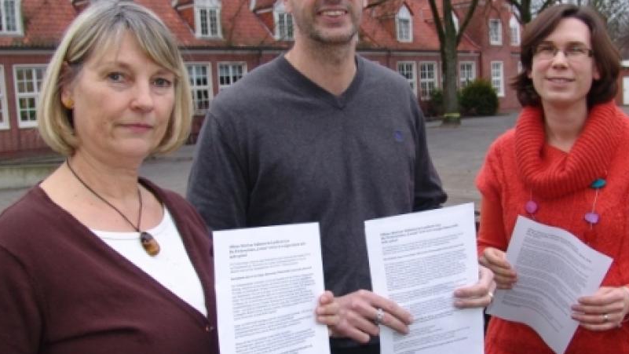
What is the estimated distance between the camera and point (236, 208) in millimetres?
2295

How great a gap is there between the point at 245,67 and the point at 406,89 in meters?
32.1

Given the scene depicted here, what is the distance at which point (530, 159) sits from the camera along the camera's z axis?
100 inches

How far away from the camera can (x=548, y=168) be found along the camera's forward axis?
2.50 metres

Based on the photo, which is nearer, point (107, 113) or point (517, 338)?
point (107, 113)

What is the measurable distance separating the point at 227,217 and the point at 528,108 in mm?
1286

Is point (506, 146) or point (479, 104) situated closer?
point (506, 146)

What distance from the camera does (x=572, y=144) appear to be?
8.46 feet

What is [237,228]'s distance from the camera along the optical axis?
7.57 ft

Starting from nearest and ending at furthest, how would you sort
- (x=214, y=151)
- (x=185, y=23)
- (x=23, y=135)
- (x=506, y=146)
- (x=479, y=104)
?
(x=214, y=151) → (x=506, y=146) → (x=23, y=135) → (x=185, y=23) → (x=479, y=104)

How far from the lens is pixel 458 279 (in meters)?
2.23

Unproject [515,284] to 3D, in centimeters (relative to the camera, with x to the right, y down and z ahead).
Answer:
(73, 39, 253)

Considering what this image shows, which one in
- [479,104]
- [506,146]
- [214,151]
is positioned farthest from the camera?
[479,104]

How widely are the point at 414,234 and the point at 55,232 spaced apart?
103 cm

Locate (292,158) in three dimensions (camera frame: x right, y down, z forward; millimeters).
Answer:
(-71, -61, 2292)

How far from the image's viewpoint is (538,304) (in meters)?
2.49

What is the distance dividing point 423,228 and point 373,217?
0.25 metres

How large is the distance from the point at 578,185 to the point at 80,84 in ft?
5.42

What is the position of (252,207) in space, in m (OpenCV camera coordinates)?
(-0.21, 0.10, 2.35)

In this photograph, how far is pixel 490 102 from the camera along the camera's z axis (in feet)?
131

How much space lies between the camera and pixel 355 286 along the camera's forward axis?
2305 mm

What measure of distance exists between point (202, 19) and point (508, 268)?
106 feet

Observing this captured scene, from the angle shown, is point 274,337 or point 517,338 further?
point 517,338
